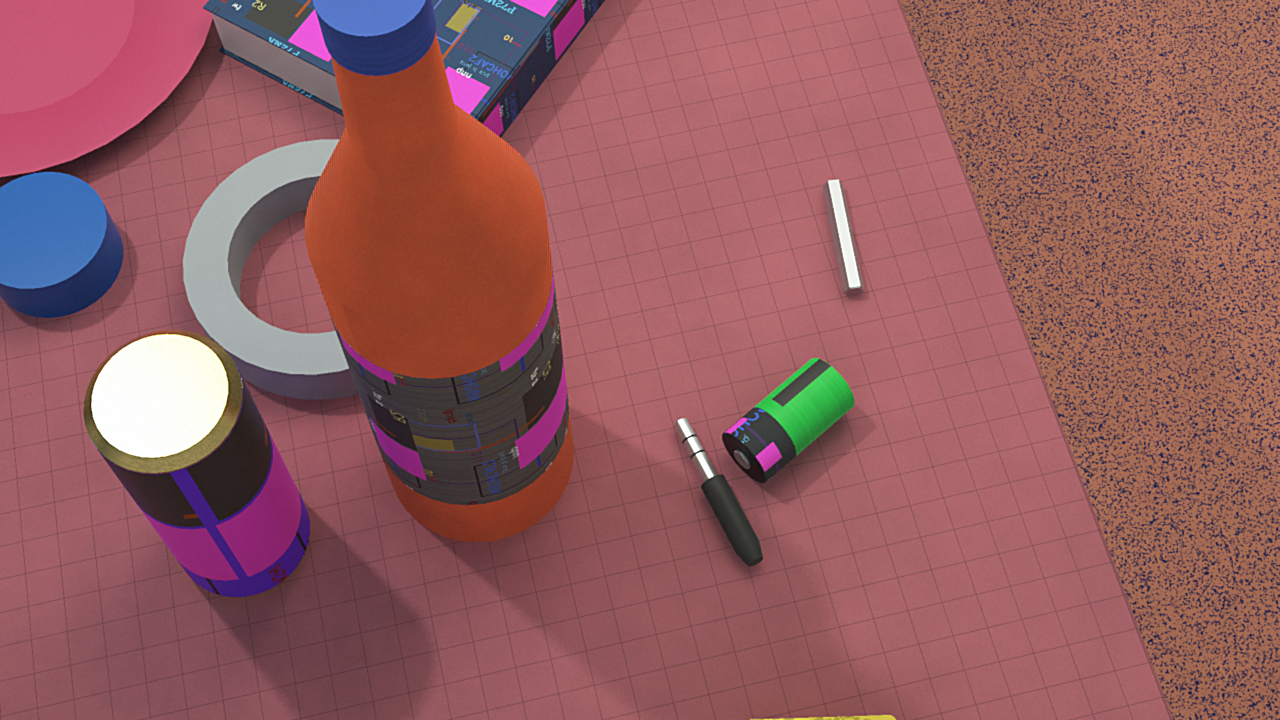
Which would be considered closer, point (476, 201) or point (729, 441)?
point (476, 201)

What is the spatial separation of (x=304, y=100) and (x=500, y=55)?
9.7 cm

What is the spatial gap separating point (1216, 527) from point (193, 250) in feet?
4.05

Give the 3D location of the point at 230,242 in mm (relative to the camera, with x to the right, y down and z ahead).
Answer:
(-172, -49, 742)

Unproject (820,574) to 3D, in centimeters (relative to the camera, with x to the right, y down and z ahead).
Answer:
(7.1, 8.5, 69.8)

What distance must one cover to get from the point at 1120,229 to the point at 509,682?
1323mm

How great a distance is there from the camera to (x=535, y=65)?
2.582 feet

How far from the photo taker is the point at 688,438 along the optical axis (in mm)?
716

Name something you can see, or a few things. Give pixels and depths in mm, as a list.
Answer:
- cylinder (55, 245): 740 mm
- bottle (439, 283): 530 mm

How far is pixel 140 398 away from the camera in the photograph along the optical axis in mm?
588

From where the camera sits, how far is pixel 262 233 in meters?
0.77

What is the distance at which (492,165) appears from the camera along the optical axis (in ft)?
1.73

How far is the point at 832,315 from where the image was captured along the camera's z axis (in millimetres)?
749

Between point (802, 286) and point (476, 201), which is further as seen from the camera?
point (802, 286)

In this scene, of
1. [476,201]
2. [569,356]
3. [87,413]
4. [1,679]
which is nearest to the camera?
[476,201]

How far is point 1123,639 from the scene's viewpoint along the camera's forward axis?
2.246 ft

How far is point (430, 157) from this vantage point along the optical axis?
0.50 meters

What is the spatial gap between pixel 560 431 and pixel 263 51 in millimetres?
249
